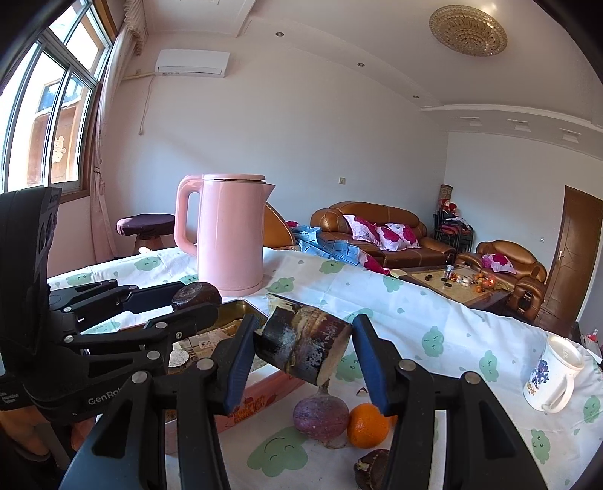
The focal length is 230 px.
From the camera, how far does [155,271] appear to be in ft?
1.44

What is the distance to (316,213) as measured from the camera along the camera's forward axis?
2.80 metres

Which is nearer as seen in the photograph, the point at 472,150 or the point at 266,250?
the point at 266,250

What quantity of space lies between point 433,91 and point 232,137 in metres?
3.02

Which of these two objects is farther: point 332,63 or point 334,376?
point 332,63

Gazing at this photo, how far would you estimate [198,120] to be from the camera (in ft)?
6.26

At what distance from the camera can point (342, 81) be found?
241.1cm

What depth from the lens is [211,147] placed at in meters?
2.08

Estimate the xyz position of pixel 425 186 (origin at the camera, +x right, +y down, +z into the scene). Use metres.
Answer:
(2.205, -1.336, 3.658)

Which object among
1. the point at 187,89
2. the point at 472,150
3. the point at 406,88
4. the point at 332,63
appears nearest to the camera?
the point at 187,89

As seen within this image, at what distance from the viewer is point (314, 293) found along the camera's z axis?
45.2 centimetres

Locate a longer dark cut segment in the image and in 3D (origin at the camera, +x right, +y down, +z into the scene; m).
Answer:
[303,345], at (0.000, 0.037, 0.096)

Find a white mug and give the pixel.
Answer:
(554, 375)

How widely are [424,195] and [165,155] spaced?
405.7 centimetres

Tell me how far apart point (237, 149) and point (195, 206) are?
0.76m

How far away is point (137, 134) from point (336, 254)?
2.30 meters

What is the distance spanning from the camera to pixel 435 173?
3707 mm

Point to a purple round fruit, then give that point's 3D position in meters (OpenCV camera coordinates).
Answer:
(321,415), at (0.015, 0.131, 0.163)

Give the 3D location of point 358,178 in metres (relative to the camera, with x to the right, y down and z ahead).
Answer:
(0.757, -1.119, 3.010)

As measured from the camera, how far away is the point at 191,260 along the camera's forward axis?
0.52 m
